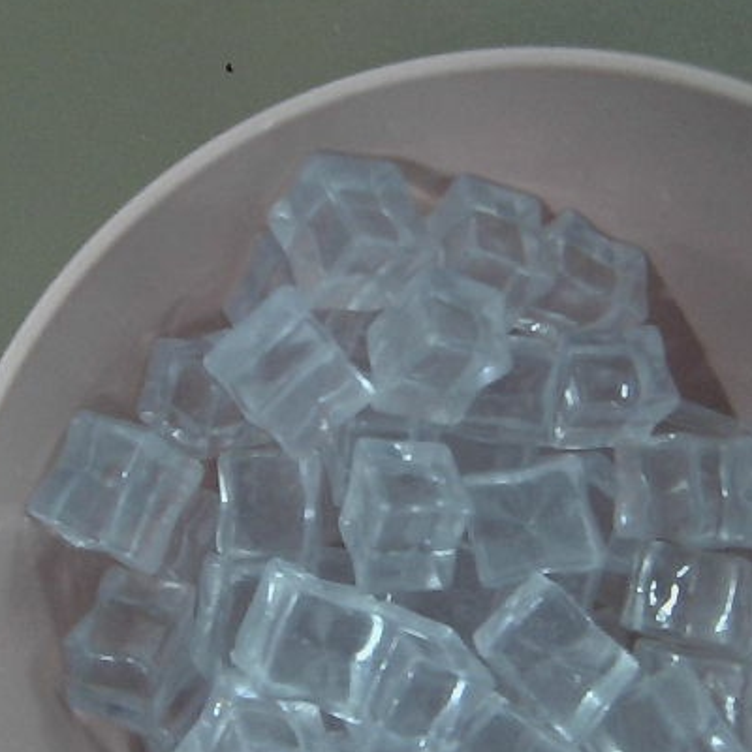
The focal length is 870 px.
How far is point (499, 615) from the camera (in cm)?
17.0
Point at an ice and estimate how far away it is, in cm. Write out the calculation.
Position in the image: (115, 491)
Edges: (56, 462), (177, 518)
Size in pixels = √((177 - 56)² + (518 - 462)²) = 133 px
Physical size ≈ 2.6 cm
Depth = focal length · physical size / size in pixels = 870 · 2.6 / 133 = 17.0 cm
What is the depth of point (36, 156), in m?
0.25
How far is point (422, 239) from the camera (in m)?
0.17
